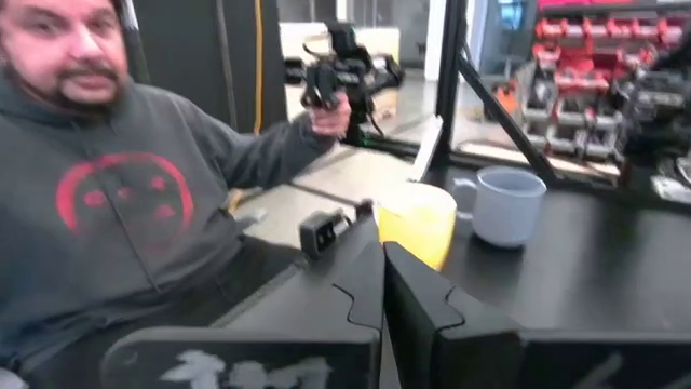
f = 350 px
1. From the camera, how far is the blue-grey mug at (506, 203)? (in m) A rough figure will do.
The blue-grey mug at (506, 203) sits about 0.45 m away.
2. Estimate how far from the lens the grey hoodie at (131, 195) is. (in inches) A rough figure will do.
Roughly 22 in.
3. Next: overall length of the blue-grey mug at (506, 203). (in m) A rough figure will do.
0.12 m end to end.
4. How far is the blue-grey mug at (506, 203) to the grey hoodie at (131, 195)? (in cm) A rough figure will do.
I'd say 57 cm.
